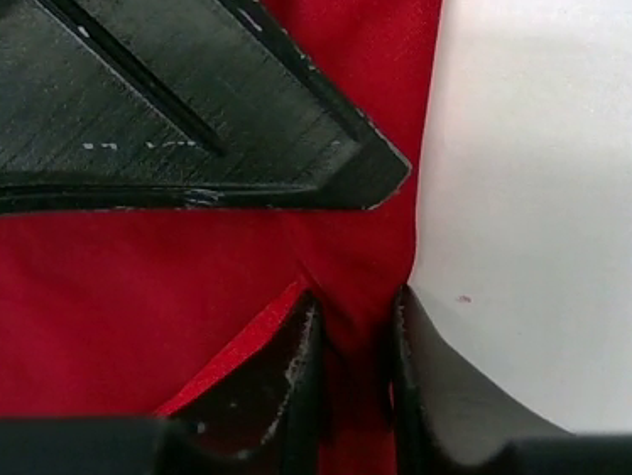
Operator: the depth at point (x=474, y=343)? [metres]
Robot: 0.145 m
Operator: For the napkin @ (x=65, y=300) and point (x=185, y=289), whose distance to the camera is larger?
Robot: The napkin @ (x=65, y=300)
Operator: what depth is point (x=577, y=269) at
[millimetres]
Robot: 131 mm
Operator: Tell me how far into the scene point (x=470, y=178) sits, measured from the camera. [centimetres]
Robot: 14.2 cm
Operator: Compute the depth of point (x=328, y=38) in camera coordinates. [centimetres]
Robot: 14.5 cm
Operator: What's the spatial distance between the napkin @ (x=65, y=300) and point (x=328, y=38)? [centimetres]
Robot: 12.3 cm
